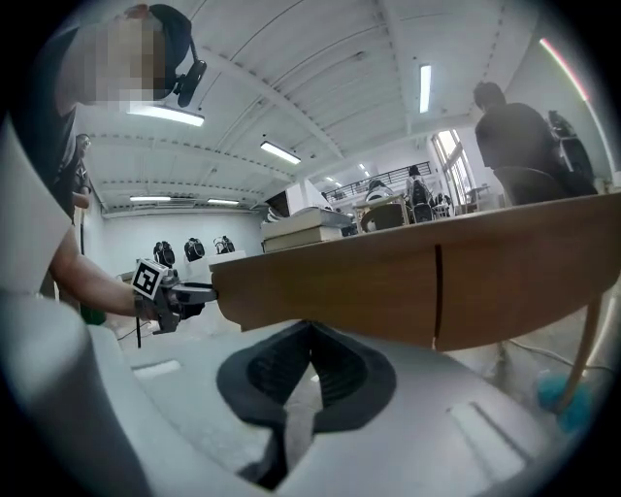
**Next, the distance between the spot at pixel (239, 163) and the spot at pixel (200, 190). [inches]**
71.2

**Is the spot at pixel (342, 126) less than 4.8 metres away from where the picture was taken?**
Yes

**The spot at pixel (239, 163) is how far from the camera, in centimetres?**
321.9

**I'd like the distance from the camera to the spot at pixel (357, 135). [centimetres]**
312.8

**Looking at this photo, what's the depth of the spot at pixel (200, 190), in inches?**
150.2

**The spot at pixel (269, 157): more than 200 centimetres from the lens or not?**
Yes

